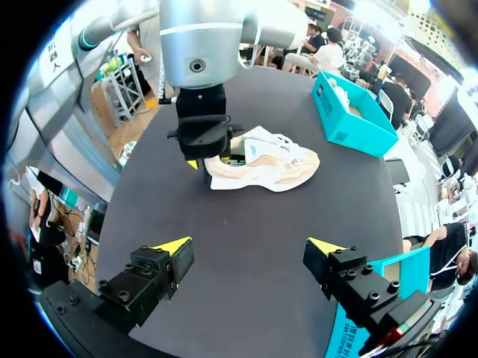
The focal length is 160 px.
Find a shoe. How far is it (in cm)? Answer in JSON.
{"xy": [266, 159], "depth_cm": 30.2}
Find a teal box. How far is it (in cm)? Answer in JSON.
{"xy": [370, 134], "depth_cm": 41.4}
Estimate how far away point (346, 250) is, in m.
0.072
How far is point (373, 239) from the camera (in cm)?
34.3
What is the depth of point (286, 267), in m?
0.304
